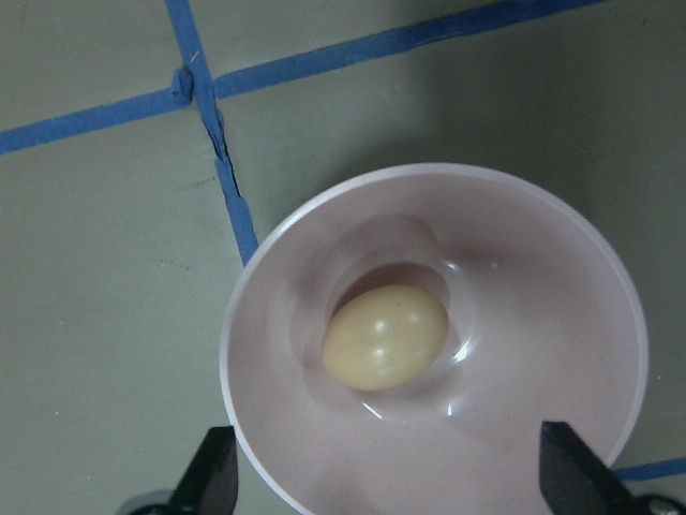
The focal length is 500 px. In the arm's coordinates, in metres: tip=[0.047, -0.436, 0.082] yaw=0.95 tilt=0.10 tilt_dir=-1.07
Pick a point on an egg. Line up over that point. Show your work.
Egg: at (387, 335)
Going straight down, the gripper lands at: (381, 373)
Offset right in the image ≈ 0.003 m
Offset up in the image ≈ 0.015 m
Image right, in the arm's axes = (cos(yaw), sin(yaw)) = (cos(0.95), sin(0.95)) = (0.582, 0.813)
Image up, in the arm's axes = (-sin(yaw), cos(yaw)) = (-0.813, 0.582)
Move = offset right × image right + offset up × image up = 0.003 × (0.582, 0.813) + 0.015 × (-0.813, 0.582) = (-0.010, 0.011) m
Target = tip + move = (0.047, -0.436) + (-0.010, 0.011) = (0.037, -0.425) m
Distance to move = √((-0.010)² + 0.011²) = 0.015 m
Lined up already (within 0.02 m)? 0.015 < 0.02, so yes
